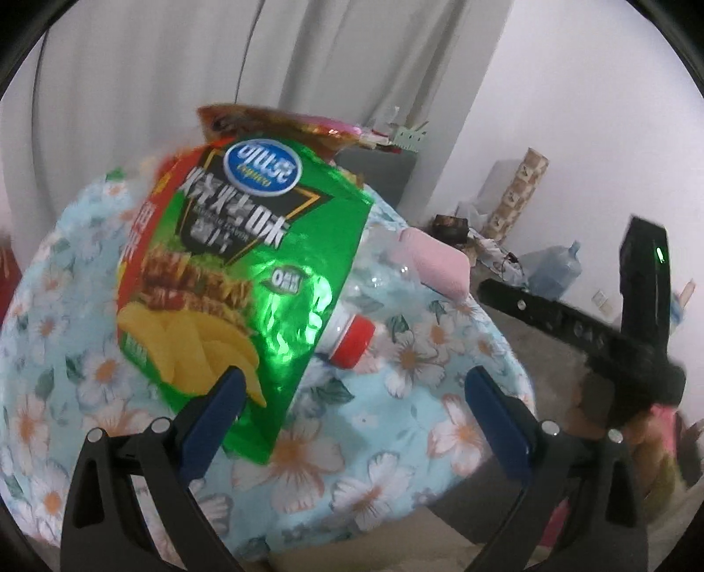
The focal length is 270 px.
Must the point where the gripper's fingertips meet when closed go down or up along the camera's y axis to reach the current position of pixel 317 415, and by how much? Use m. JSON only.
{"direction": "down", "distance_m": 0.058}

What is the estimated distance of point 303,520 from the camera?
0.14 m

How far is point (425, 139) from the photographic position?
53.30 inches

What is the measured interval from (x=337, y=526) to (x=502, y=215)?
1.92 m

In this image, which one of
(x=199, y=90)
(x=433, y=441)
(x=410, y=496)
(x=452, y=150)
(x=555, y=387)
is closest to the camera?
(x=410, y=496)

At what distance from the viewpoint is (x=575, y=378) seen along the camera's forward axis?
1128 millimetres

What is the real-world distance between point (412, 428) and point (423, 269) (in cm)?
20.8

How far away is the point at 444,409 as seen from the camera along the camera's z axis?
9.21 inches

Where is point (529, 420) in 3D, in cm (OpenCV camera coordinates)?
(5.7, 3.9, 6.8)

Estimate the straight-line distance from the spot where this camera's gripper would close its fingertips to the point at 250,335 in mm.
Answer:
81

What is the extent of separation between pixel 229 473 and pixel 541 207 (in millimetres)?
2076

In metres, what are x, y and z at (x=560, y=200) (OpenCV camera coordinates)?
(1.404, -0.668, 1.351)

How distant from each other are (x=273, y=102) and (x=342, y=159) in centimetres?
40.8

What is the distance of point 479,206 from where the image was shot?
1892 millimetres

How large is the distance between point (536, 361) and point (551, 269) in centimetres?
70.0

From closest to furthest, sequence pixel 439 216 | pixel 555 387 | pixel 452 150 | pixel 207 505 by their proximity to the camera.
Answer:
1. pixel 207 505
2. pixel 555 387
3. pixel 452 150
4. pixel 439 216

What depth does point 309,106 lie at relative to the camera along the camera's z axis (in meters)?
0.97

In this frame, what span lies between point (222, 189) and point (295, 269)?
0.09m

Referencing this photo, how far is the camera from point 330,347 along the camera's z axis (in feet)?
0.71

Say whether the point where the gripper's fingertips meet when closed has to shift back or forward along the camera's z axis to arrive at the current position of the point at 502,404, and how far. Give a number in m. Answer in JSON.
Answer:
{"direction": "back", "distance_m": 0.052}

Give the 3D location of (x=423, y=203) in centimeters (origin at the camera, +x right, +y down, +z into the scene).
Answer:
(43.3, -59.1, 157.3)

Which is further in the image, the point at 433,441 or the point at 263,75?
the point at 263,75

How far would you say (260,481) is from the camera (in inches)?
5.99

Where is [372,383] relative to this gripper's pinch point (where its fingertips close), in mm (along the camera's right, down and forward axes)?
(18, 41, 108)

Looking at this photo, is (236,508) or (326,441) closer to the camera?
(236,508)

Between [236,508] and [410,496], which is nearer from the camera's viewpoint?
[236,508]

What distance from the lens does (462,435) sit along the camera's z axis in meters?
0.21
